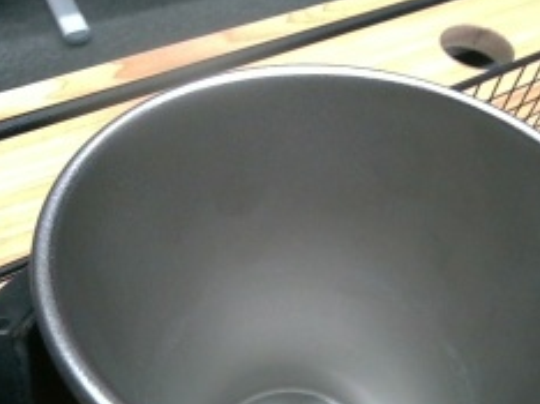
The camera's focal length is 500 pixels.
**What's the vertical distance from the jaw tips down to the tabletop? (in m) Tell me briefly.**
The fingertips are 0.10 m off the tabletop.

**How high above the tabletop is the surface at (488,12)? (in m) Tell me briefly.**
Relative to the tabletop, the height of the surface at (488,12) is 0.00 m.

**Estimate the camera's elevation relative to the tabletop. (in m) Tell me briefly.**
The camera is 0.19 m above the tabletop.

